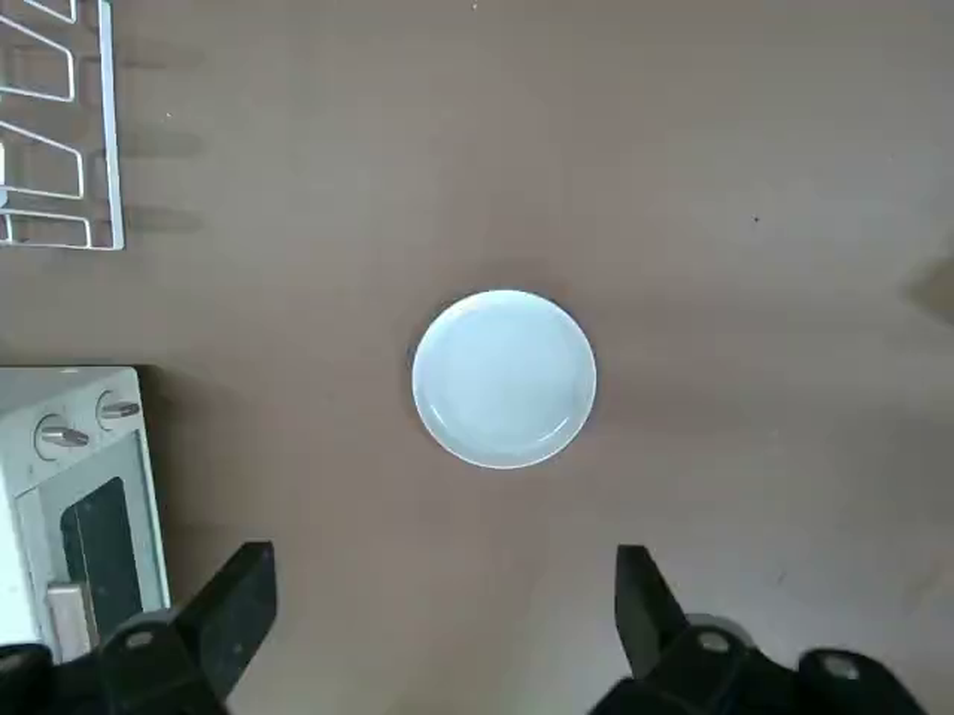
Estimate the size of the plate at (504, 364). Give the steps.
Real size ≈ 18.5 cm
Opposite edges: (412, 379), (595, 379)
Size in pixels = 595 - 412 = 183 px
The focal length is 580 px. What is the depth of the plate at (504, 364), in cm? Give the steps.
Depth = focal length * real size / size in pixels = 580 * 18.5 / 183 = 58.6 cm
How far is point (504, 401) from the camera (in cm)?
59.7
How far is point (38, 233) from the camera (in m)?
0.570
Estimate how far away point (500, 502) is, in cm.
63.0
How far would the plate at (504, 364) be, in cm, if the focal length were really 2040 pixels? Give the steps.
Depth = focal length * real size / size in pixels = 2040 * 18.5 / 183 = 206.2 cm
